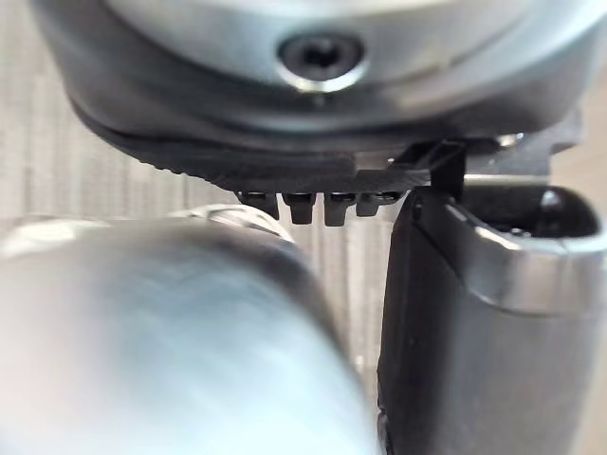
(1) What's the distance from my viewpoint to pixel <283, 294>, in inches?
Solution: 3.4 inches
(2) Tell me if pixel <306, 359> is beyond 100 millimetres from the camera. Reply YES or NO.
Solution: NO
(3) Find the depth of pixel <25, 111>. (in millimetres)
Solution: 522 millimetres
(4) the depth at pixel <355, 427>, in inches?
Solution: 3.3 inches
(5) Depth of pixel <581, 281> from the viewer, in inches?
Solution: 1.5 inches
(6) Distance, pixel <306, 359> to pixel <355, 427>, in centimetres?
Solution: 3.4 centimetres
